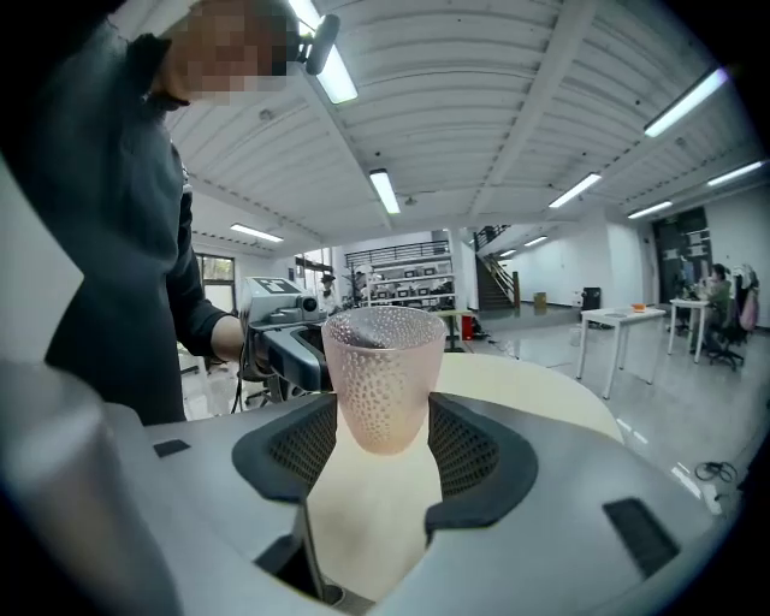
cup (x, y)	<381, 372>
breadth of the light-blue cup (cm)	not in the image
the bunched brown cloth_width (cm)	not in frame
